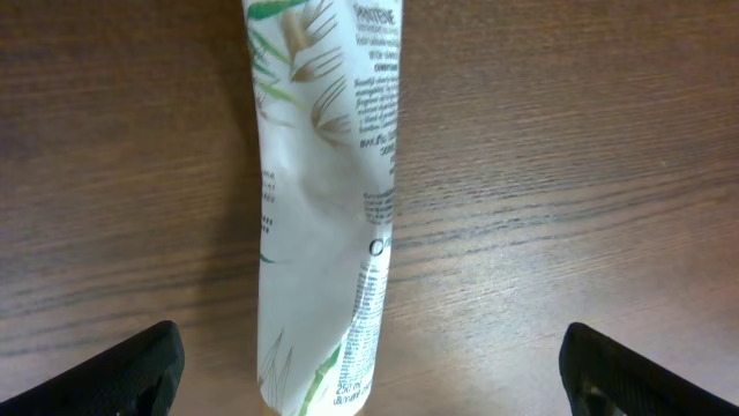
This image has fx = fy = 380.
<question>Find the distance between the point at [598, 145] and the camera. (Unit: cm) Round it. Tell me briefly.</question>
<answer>Roughly 19 centimetres from the viewpoint.</answer>
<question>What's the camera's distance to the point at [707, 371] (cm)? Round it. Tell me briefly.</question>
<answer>30 centimetres, roughly.</answer>
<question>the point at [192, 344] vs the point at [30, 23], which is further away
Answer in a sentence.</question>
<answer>The more distant is the point at [192, 344].</answer>
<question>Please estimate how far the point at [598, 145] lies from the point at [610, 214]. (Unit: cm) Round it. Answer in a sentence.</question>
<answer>It comes to 4 centimetres.</answer>
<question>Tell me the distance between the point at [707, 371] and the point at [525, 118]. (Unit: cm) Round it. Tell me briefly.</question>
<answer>roughly 30 centimetres</answer>
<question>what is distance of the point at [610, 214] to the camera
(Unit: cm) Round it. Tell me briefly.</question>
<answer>Approximately 21 centimetres.</answer>
